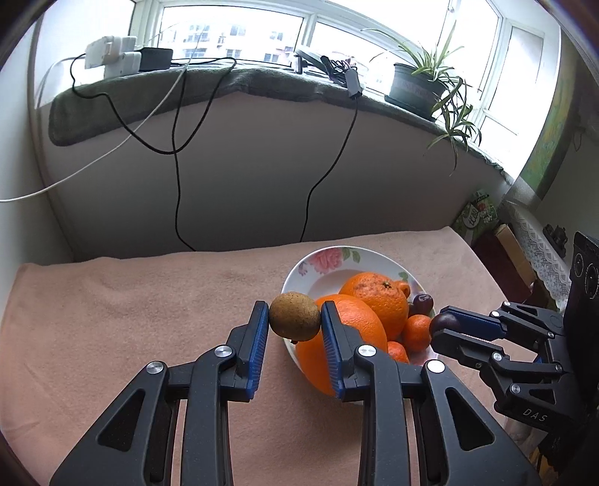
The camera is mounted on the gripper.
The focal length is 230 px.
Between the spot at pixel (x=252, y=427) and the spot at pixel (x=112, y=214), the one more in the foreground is the spot at pixel (x=252, y=427).
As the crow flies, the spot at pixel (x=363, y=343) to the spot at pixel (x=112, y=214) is 41 centimeters.
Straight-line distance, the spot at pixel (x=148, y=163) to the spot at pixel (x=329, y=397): 37 centimeters.
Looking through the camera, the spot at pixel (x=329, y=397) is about 17 centimeters away.
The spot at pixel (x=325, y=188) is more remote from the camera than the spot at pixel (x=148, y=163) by 15 centimeters.
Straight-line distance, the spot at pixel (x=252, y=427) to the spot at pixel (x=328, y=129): 40 centimeters.
